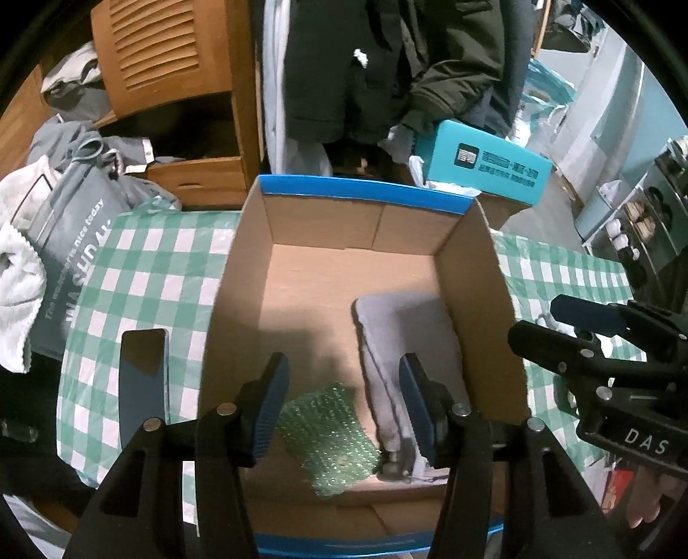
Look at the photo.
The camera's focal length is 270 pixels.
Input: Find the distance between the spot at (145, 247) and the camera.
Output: ~12.0 in
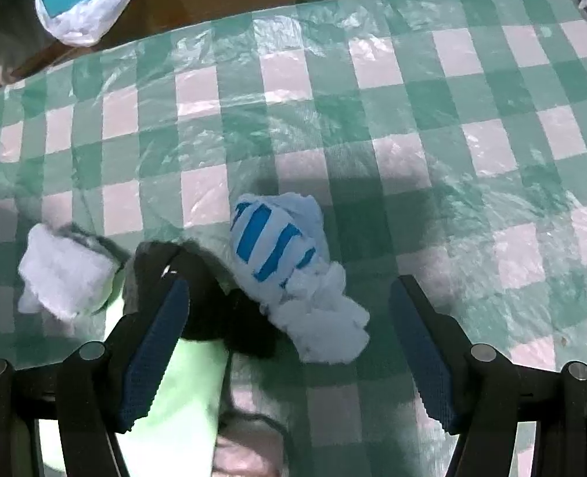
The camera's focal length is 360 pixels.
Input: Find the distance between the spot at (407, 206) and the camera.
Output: ~7.8 in
